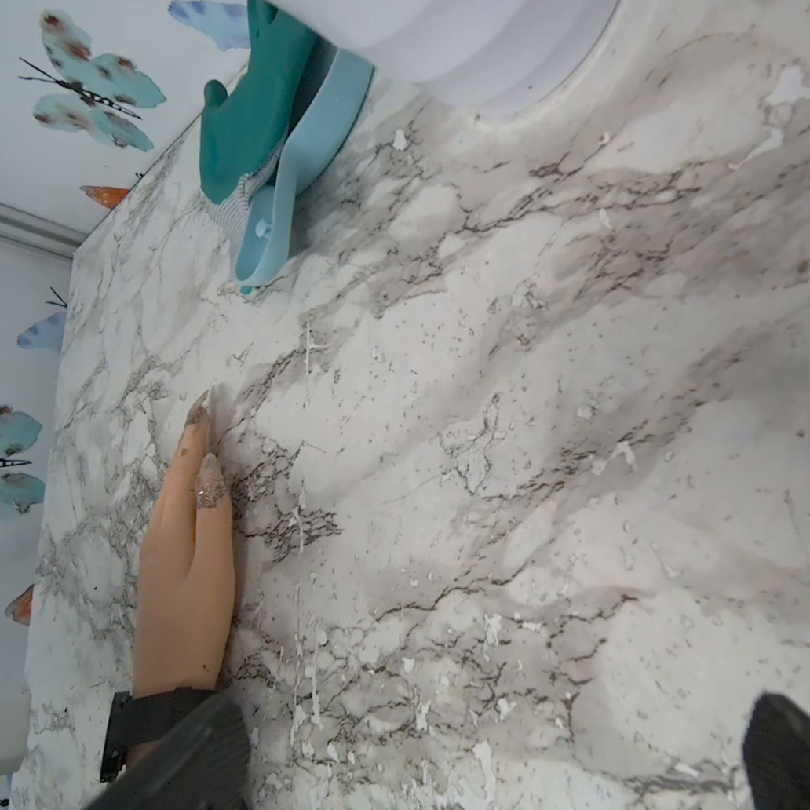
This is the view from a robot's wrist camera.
**Question:** Q: lateral offset of the strap at pixel x=140, y=716 from the end effector's fingertips.
**Answer:** 17.5 centimetres left

**Question:** If we only count the gripper's forward direction, how far is the strap at pixel x=140, y=716 from the fingertips?
**Answer:** about 11.5 centimetres

